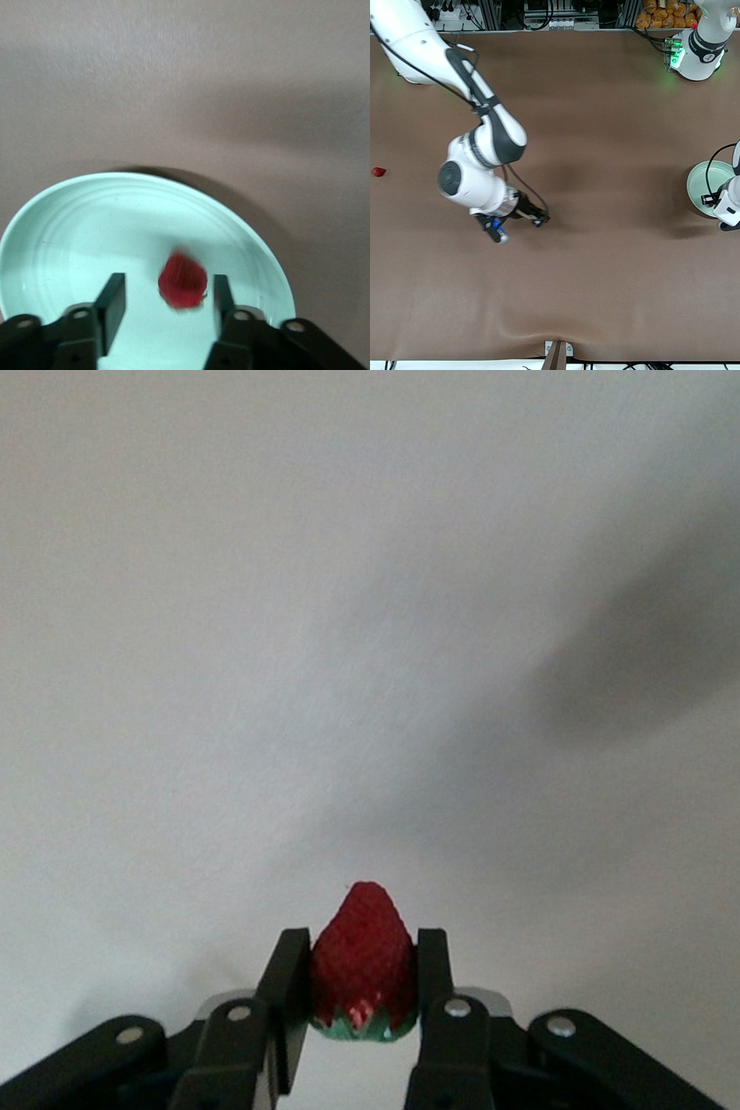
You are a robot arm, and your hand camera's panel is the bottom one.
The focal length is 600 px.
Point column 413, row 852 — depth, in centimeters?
That's 27.6 centimeters.
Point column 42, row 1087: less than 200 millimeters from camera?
Yes.
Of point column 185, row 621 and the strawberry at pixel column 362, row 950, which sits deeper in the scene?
Farther: point column 185, row 621
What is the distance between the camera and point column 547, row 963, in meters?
Roughly 0.276 meters.
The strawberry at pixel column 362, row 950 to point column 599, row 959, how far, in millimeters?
About 169 millimeters.
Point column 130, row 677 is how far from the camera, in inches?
11.6 inches, roughly.
